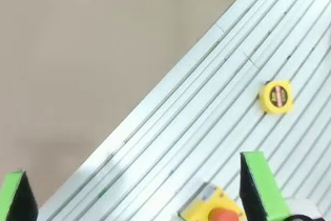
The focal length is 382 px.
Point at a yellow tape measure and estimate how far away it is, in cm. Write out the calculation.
Pixel: (276, 97)
Edges: (275, 80), (275, 114)
Apparent size = 114 − 80 = 34 px
True size ≈ 6.0 cm
Depth = focal length × true size / apparent size = 382 × 6.0 / 34 = 67.4 cm
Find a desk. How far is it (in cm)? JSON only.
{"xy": [36, 45], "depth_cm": 46.6}
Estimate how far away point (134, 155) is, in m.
0.607
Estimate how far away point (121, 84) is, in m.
0.478
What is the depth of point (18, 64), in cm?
45.8
